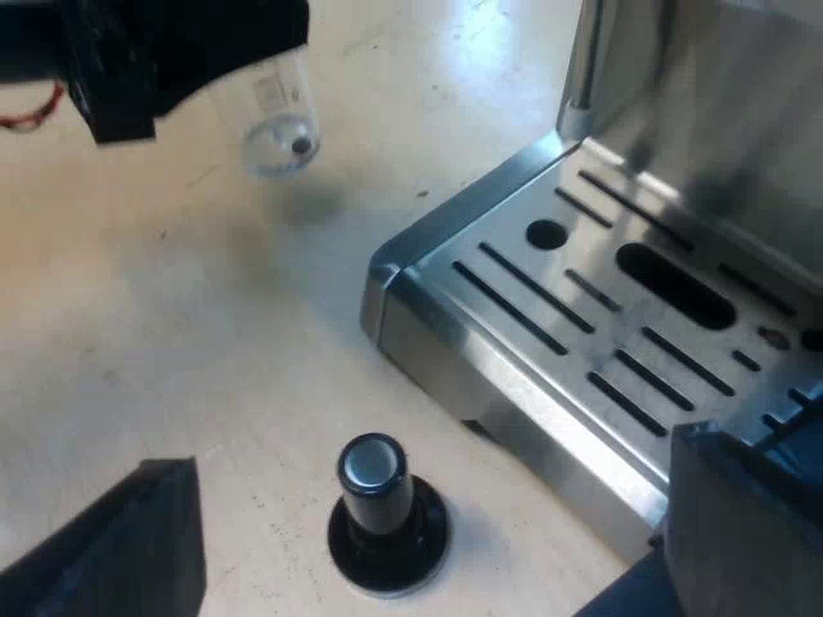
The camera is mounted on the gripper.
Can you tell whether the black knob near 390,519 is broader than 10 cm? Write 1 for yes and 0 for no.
0
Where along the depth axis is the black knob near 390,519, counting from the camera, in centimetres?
Roughly 29.0 cm.
